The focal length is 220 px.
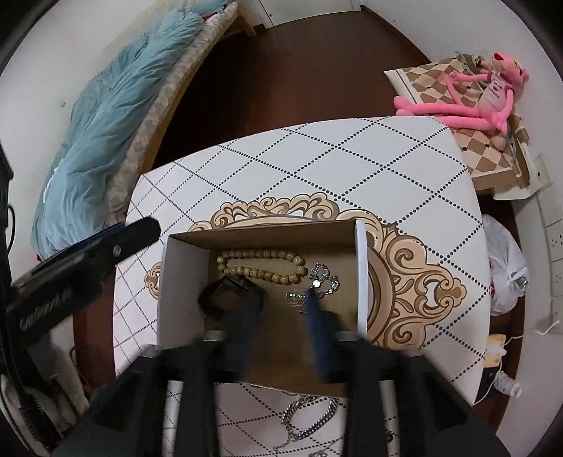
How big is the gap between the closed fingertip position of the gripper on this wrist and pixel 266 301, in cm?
9.3

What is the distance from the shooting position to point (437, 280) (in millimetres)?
163

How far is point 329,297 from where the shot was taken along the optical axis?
196 mm

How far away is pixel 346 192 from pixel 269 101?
3.285 feet

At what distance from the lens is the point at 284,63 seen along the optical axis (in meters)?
1.03

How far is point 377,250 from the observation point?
0.19 meters

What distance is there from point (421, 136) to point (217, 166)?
27.9 centimetres

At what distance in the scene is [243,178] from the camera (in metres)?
0.27

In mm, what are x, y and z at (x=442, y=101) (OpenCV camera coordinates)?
(471, -401, 396)

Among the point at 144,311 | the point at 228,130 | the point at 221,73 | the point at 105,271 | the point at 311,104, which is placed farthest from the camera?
the point at 221,73

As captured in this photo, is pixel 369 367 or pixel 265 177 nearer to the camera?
pixel 369 367

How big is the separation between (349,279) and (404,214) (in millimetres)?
86

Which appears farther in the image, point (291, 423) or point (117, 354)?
point (117, 354)

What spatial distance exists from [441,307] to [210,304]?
0.804 feet

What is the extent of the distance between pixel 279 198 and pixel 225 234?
0.09m

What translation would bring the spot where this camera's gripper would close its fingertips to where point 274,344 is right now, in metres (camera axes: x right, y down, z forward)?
(-0.006, 0.070, 0.073)

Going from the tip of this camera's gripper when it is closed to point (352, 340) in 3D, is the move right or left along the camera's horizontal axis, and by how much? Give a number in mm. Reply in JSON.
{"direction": "right", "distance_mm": 30}

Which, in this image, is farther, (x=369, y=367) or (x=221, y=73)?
(x=221, y=73)

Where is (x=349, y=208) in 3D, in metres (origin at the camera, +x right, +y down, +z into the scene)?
(0.071, -0.031, 0.213)

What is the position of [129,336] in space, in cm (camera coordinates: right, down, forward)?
(-26.6, 17.2, 28.7)

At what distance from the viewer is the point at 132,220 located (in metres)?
0.35

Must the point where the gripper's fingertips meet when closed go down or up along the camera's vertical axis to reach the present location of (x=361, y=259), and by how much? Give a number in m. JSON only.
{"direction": "up", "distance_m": 0.024}

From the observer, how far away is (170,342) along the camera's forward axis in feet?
0.59

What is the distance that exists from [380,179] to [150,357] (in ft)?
0.79

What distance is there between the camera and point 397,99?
436 mm

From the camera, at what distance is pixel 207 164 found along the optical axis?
0.31 metres

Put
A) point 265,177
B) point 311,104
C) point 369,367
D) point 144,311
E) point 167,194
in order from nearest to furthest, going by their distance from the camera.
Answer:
point 369,367
point 265,177
point 144,311
point 167,194
point 311,104
